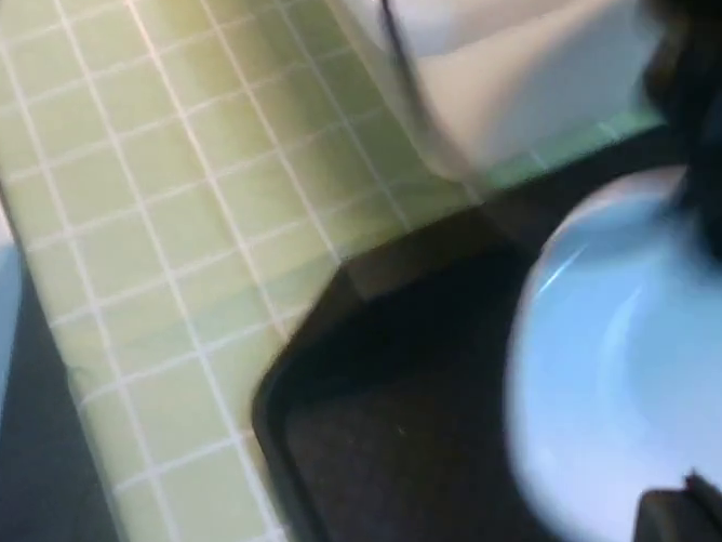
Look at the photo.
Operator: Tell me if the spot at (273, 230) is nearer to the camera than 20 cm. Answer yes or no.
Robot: No
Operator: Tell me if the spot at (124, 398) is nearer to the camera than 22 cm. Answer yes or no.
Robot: No
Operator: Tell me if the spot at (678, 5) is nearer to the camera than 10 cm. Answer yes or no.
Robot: No
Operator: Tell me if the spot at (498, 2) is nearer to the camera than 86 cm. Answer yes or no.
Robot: Yes
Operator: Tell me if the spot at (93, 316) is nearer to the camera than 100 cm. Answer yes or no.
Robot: Yes
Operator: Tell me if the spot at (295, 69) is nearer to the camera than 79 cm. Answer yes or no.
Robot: Yes
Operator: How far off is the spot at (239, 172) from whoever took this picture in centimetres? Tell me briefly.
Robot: 52.9 cm or so.
